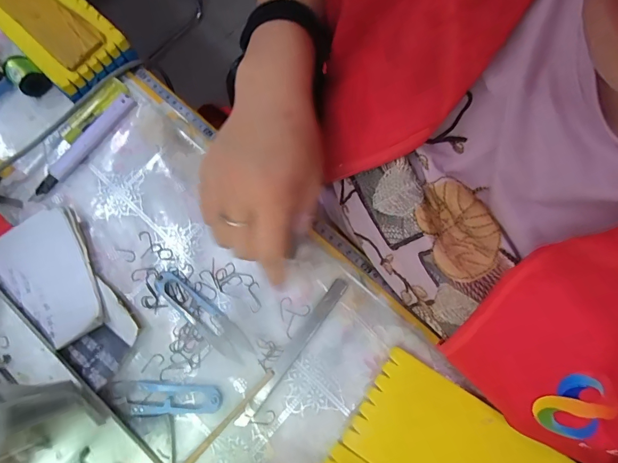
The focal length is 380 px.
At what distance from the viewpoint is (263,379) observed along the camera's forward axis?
299mm

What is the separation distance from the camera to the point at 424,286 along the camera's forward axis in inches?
10.90

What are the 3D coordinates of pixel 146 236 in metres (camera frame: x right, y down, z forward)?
(-0.147, 0.004, 0.342)

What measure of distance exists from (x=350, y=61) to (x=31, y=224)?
0.995ft

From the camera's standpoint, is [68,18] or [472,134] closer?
[472,134]

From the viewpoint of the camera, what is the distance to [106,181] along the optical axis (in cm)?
35.8

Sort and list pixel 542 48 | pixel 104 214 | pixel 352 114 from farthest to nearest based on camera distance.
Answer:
1. pixel 104 214
2. pixel 352 114
3. pixel 542 48

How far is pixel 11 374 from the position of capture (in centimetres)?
28.8

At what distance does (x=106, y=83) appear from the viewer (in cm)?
37.8

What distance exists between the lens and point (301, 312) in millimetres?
315

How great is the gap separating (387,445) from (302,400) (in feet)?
0.226

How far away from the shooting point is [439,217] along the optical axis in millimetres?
250

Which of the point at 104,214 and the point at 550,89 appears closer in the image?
the point at 550,89

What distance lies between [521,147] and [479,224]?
0.162ft

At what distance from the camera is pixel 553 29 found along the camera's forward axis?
0.169 meters

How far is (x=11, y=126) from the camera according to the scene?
0.374 meters

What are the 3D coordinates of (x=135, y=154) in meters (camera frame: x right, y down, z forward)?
(-0.166, -0.074, 0.363)

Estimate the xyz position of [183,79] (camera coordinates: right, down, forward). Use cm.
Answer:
(-53.4, -65.0, 161.3)

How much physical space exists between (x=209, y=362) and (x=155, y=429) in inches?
2.33

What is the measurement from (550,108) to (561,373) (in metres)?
0.145

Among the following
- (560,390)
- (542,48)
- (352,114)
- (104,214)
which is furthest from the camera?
(104,214)

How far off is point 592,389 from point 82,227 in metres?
0.400
